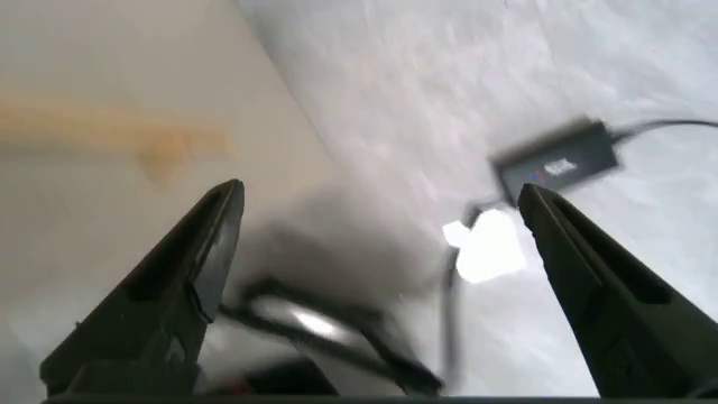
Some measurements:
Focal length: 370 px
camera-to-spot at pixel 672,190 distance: 63.8 cm
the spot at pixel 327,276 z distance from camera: 76.5 cm
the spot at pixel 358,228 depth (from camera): 74.5 cm
